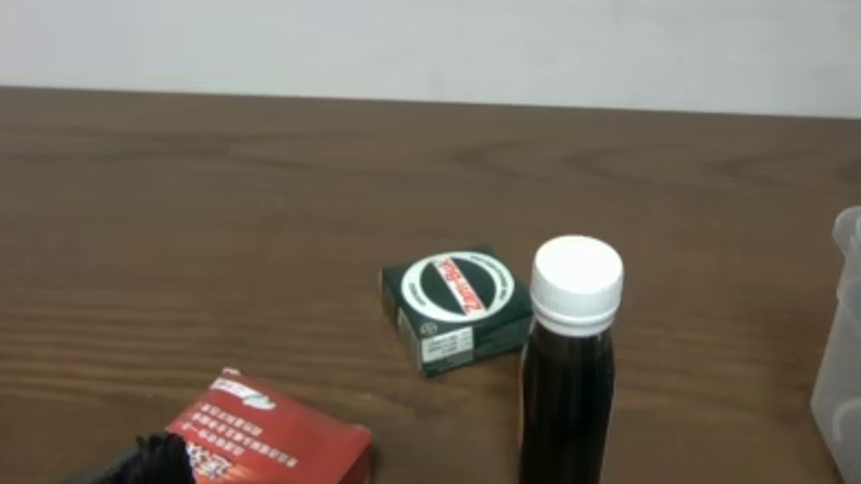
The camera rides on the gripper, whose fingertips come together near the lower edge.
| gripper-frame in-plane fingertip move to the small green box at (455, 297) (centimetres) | left: 3.0, down: 12.0 |
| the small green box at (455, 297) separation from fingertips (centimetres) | 25.7 |
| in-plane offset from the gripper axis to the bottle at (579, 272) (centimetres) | right: 2.0, down: 4.6 |
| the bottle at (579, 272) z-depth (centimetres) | 22.9 |
